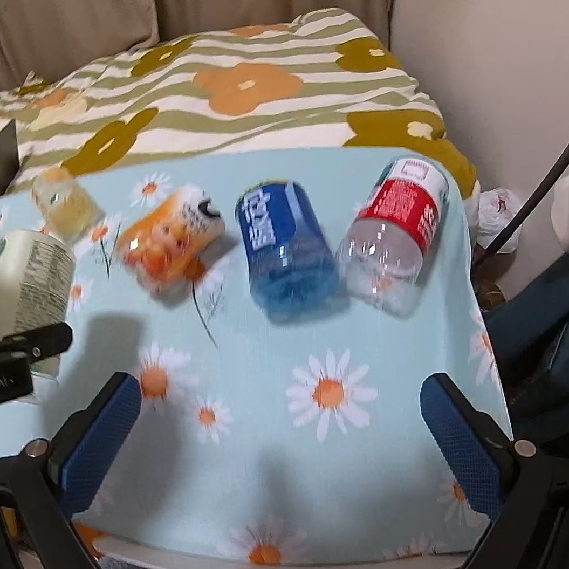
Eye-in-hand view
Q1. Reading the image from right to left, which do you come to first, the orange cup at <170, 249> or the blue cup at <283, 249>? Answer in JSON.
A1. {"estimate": "the blue cup"}

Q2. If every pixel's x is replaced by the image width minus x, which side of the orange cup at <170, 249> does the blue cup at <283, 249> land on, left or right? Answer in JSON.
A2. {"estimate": "left"}

